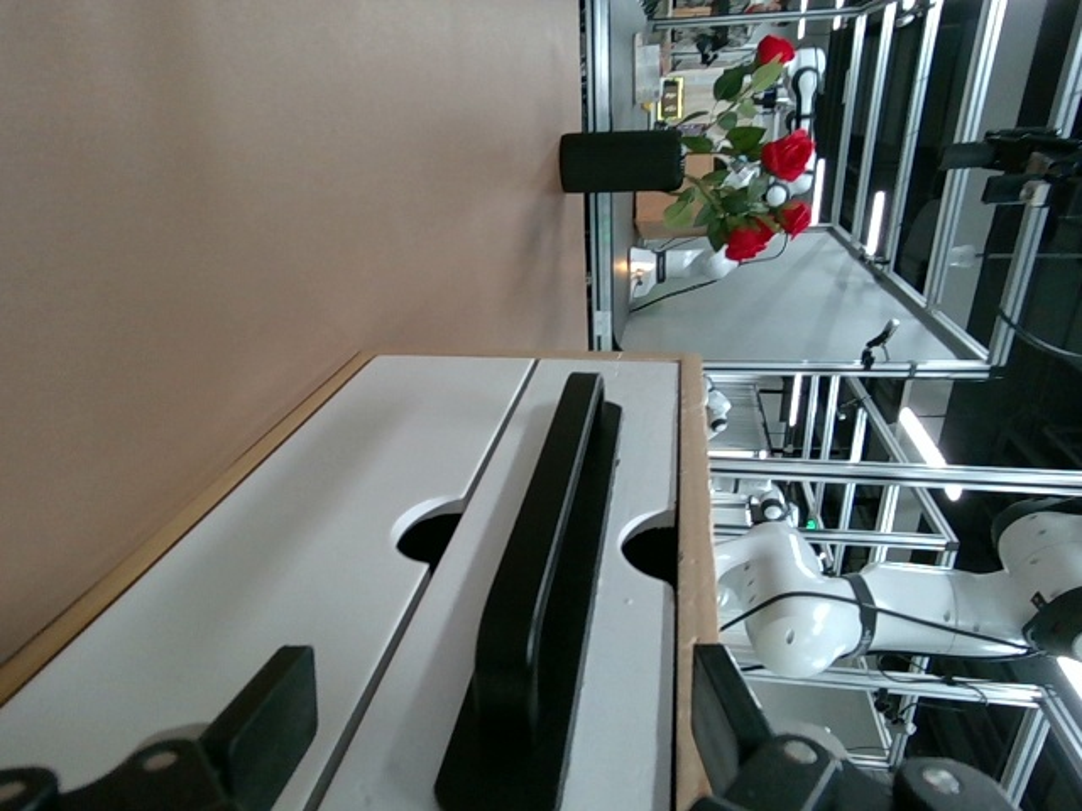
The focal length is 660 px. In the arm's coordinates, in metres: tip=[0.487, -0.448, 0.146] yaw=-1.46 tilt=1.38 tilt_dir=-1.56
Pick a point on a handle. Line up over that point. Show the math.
Handle: at (543, 590)
Spot straight below the gripper: (14, 614)
Offset right in the image ~ 0.008 m
Offset up in the image ~ 0.015 m
Image right, in the arm's axes = (cos(yaw), sin(yaw)) = (cos(-1.46), sin(-1.46)) = (0.111, -0.994)
Image up, in the arm's axes = (-sin(yaw), cos(yaw)) = (0.994, 0.111)
Move = offset right * image right + offset up * image up = 0.008 * (0.111, -0.994) + 0.015 * (0.994, 0.111) = (0.016, -0.006) m
New position = tip + move = (0.487, -0.448) + (0.016, -0.006) = (0.503, -0.454) m
Length of the move = sqrt(0.016**2 + (-0.006)**2) = 0.017 m
Lined up already (within 0.02 m)? 0.017 < 0.02, so yes
